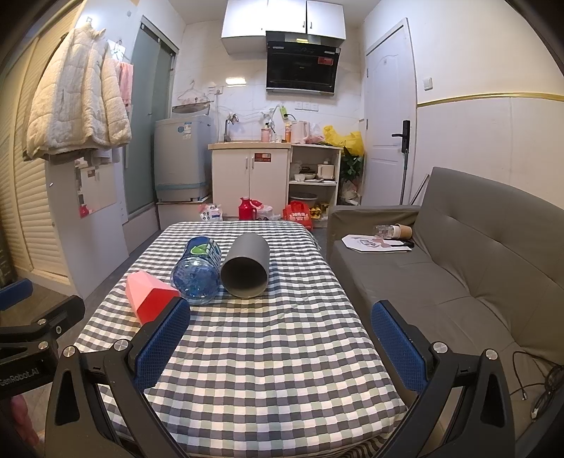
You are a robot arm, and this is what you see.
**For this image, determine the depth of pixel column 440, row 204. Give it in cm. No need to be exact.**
87

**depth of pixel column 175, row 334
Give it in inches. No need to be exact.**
3

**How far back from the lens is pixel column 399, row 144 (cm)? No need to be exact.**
139

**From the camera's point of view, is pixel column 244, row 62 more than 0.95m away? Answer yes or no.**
yes

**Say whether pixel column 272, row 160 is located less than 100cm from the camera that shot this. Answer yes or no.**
no

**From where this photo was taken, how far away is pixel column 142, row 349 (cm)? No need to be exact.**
6

